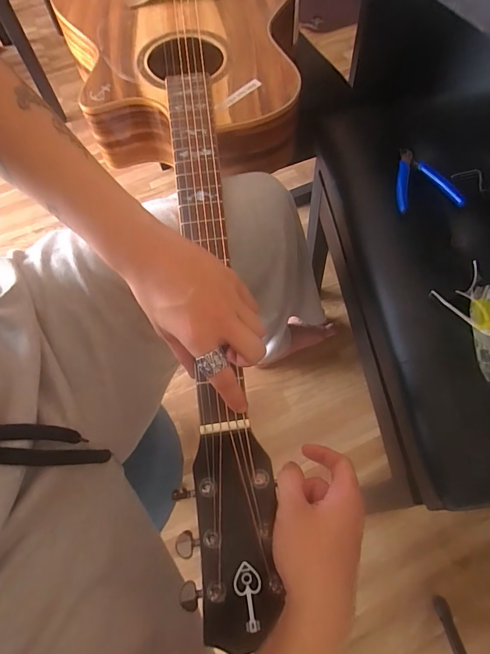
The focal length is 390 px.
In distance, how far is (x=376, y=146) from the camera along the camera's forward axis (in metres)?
0.58

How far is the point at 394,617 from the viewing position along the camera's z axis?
2.260ft

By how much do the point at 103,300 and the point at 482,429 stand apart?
39.8cm

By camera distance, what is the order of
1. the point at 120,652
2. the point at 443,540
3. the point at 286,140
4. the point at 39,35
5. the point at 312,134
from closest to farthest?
1. the point at 120,652
2. the point at 286,140
3. the point at 312,134
4. the point at 443,540
5. the point at 39,35

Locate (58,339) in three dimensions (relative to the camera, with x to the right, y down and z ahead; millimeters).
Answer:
(-194, 13, 404)

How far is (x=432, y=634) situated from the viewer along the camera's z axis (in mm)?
680

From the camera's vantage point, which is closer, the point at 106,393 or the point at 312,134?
the point at 106,393

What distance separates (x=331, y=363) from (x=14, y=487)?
73.0 centimetres

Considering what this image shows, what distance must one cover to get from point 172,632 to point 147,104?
59.6 centimetres

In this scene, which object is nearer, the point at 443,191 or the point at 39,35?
the point at 443,191

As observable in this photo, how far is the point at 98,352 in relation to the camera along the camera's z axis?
1.368 ft

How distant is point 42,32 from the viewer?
1.81 metres

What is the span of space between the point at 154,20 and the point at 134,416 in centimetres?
58.0

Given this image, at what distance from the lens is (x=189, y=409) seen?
2.871 ft

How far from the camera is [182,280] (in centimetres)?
30.2

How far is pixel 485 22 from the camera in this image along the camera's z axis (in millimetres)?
424

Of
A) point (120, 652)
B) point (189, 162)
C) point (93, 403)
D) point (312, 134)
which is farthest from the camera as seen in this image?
point (312, 134)

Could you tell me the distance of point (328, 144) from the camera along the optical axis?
2.054ft

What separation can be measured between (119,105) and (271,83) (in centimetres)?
20.0

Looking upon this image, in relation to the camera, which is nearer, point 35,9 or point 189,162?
point 189,162

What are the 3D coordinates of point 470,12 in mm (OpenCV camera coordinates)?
(253, -352, 436)

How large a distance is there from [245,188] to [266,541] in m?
0.37

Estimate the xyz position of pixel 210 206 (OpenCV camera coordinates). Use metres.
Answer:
(-0.038, -0.134, 0.430)
